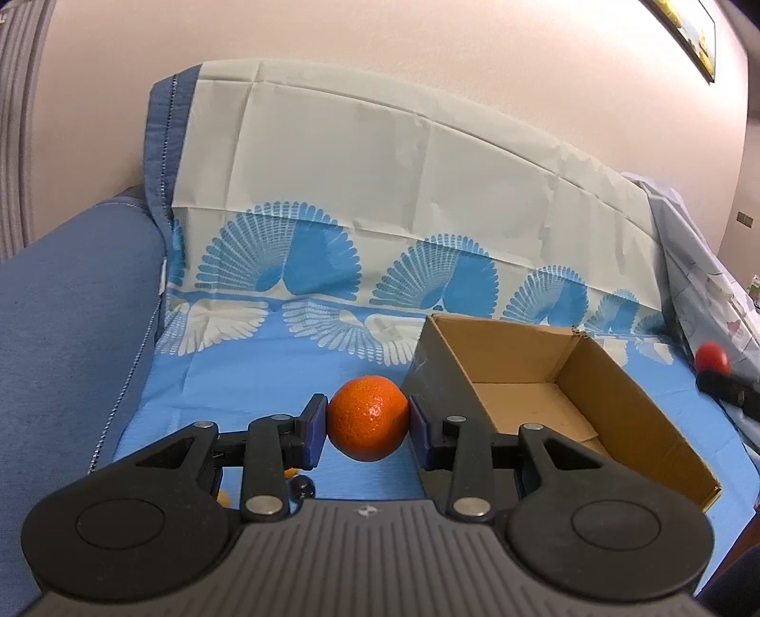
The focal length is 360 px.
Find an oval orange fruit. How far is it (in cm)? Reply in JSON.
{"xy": [368, 414], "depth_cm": 13.4}
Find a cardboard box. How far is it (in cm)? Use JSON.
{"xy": [508, 373], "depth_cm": 49.0}
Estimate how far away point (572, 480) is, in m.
0.06
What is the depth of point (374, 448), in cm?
13.3
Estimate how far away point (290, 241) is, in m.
0.55
